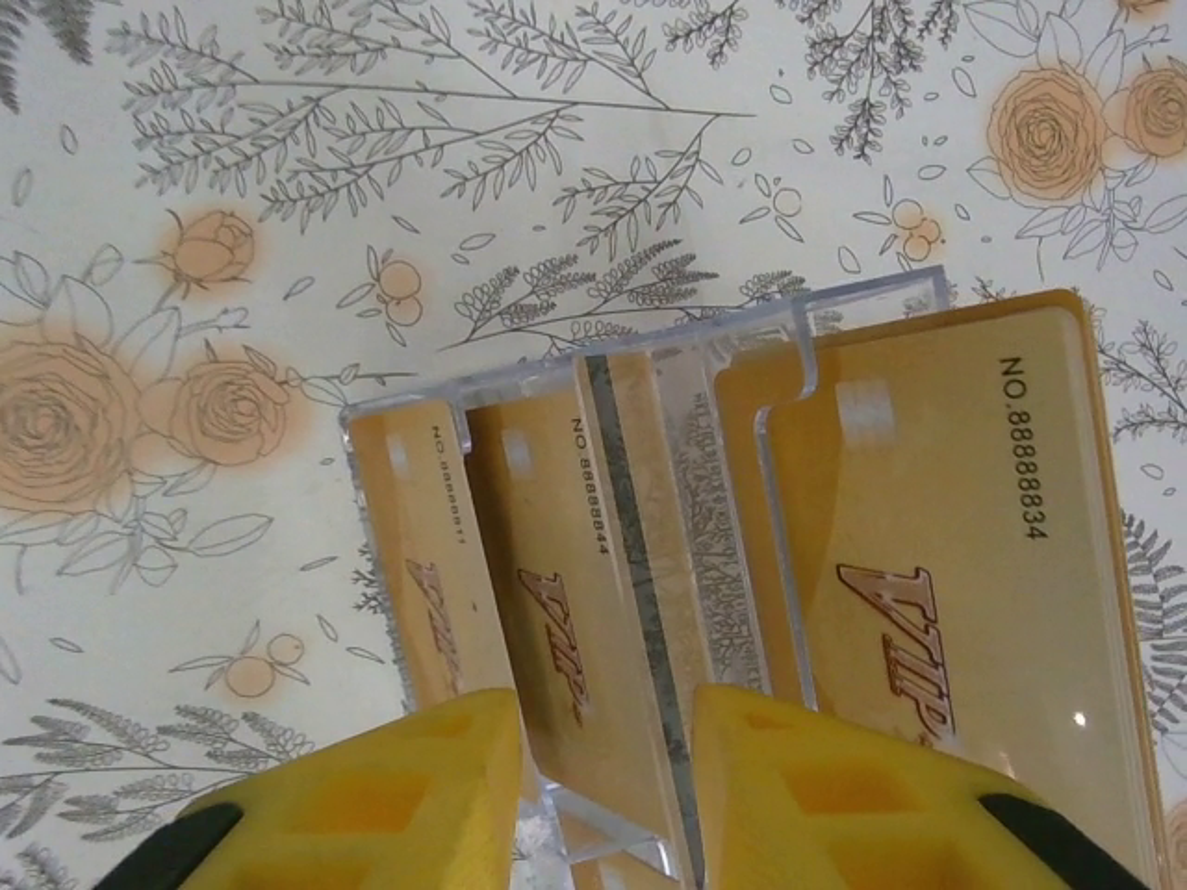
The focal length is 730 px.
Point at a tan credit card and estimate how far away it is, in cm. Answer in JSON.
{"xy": [946, 477], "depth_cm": 10.2}
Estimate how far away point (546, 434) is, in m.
0.134
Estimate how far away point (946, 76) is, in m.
0.206
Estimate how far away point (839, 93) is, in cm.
20.1
